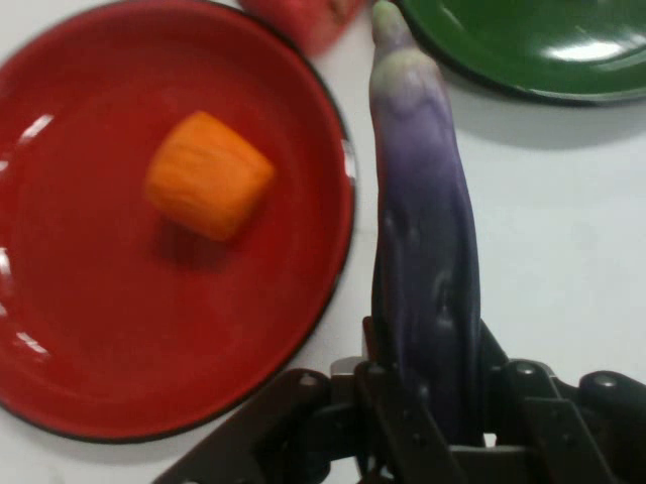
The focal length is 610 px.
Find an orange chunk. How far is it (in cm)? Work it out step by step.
Pixel: (207, 174)
Endpoints: (160, 145), (252, 209)
Apparent span = sqrt((252 - 160)^2 + (209 - 145)^2) = 112 px
Physical span: about 5.2 cm
Depth = focal length * physical span / apparent span = 610 * 5.2 / 112 = 28.3 cm
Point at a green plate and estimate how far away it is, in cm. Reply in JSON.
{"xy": [525, 45], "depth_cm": 33.4}
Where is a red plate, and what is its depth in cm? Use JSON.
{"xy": [92, 333], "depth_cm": 32.0}
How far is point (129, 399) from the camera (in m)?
0.30
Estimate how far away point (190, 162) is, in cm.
28.8
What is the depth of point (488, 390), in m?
0.15
